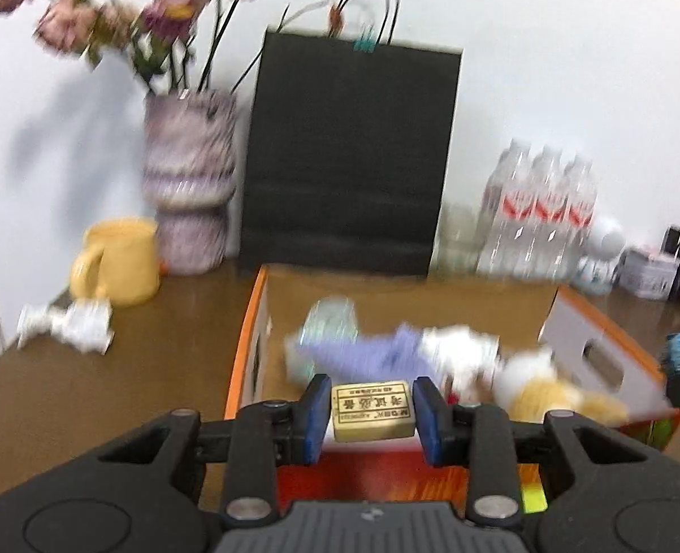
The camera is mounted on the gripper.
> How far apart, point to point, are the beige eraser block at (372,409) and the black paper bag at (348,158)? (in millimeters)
About 425 millimeters
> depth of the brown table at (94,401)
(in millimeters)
About 298 millimeters
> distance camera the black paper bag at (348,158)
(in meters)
About 0.515 meters
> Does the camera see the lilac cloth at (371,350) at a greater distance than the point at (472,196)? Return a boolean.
False
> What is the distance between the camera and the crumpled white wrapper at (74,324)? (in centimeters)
About 36.9 centimeters
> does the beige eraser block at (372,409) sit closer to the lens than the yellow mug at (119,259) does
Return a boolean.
True
